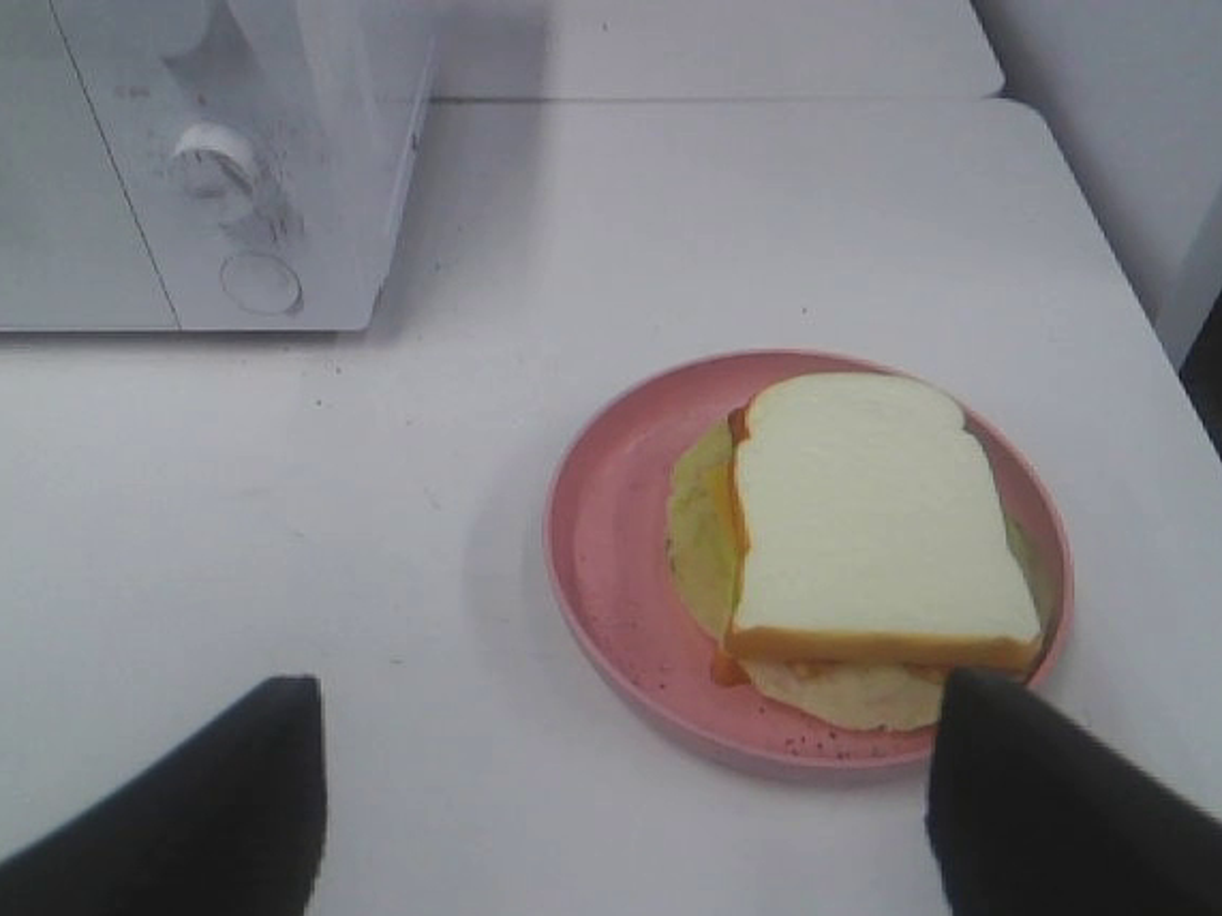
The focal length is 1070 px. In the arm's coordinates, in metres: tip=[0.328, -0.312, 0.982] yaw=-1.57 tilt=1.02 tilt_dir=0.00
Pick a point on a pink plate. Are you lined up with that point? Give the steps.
Pink plate: at (611, 581)
Where the gripper would land, going straight down: below the image
Gap right in the image ~ 0.001 m
Gap up in the image ~ 0.184 m
Image right, in the arm's axes = (cos(yaw), sin(yaw)) = (cos(-1.57), sin(-1.57)) = (0.001, -1.000)
Image up, in the arm's axes = (-sin(yaw), cos(yaw)) = (1.000, 0.001)
Move = gap right * image right + gap up * image up = 0.001 * (0.001, -1.000) + 0.184 * (1.000, 0.001) = (0.184, -0.001) m
New position = tip + move = (0.328, -0.312) + (0.184, -0.001) = (0.512, -0.313) m
Distance to move = sqrt(0.184**2 + (-0.001)**2) = 0.184 m
Lined up (within 0.02 m)? 0.184 >= 0.02, so no
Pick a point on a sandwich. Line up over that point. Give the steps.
Sandwich: at (867, 523)
Where the gripper would land, going straight down: below the image
Gap right in the image ~ 0.097 m
Gap up in the image ~ 0.178 m
Image right, in the arm's axes = (cos(yaw), sin(yaw)) = (cos(-1.57), sin(-1.57)) = (0.001, -1.000)
Image up, in the arm's axes = (-sin(yaw), cos(yaw)) = (1.000, 0.001)
Move = gap right * image right + gap up * image up = 0.097 * (0.001, -1.000) + 0.178 * (1.000, 0.001) = (0.178, -0.097) m
New position = tip + move = (0.328, -0.312) + (0.178, -0.097) = (0.506, -0.409) m
Distance to move = sqrt(0.178**2 + (-0.097)**2) = 0.203 m
Already lined up (within 0.02 m)? 0.203 >= 0.02, so no
